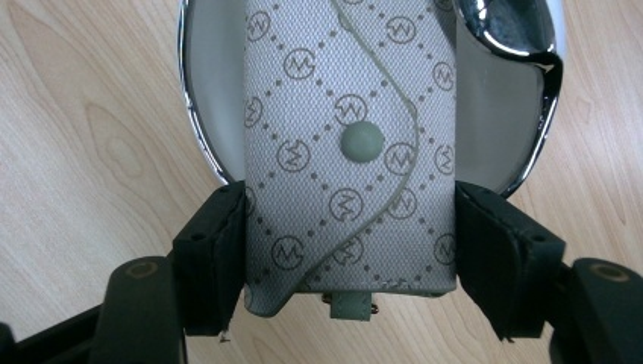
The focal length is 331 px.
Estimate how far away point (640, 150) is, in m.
0.26
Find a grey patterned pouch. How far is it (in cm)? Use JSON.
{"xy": [349, 152], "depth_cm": 8.3}
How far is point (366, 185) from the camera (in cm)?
8.4
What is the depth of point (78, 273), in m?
0.18
